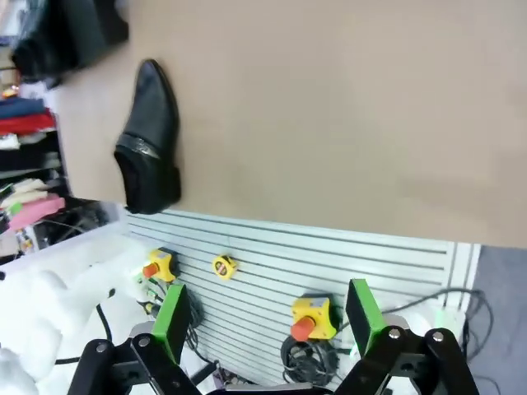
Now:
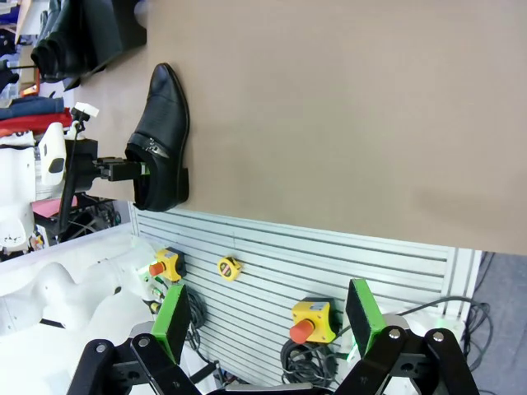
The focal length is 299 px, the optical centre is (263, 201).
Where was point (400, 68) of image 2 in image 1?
[402, 61]
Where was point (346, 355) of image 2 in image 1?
[347, 350]
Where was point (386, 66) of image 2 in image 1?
[387, 59]
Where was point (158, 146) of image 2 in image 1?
[148, 146]
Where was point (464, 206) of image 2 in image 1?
[469, 202]
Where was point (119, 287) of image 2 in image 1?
[113, 289]
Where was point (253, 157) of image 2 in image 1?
[247, 155]
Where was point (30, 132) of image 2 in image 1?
[13, 135]
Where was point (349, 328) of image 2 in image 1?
[349, 325]
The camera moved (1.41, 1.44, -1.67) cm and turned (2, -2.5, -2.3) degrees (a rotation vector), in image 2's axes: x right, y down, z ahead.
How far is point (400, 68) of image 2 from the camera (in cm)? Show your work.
In image 1: (402, 61)
Lens distortion: too large to triangulate
Depth by eye ≈ 29.4 cm
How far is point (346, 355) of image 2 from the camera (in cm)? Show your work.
In image 1: (347, 350)
Lens distortion: too large to triangulate
Depth by eye ≈ 56.0 cm
